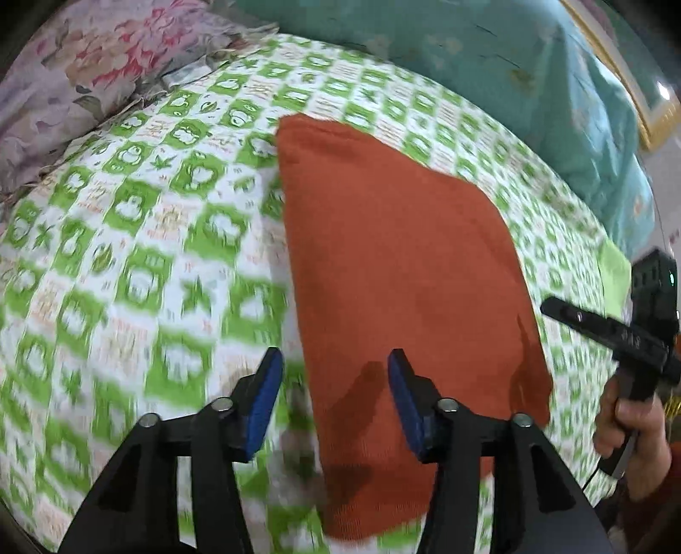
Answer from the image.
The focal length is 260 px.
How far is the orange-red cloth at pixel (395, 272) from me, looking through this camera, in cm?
About 16.7 cm from the camera.
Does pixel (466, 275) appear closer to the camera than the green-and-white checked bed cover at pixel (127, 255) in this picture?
no
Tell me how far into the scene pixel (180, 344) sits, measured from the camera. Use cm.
Close to 13.2 cm.
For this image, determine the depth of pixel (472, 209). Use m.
0.234 m.
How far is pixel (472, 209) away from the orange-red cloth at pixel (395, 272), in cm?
Best guess: 14.0 cm.
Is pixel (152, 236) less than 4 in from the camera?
no
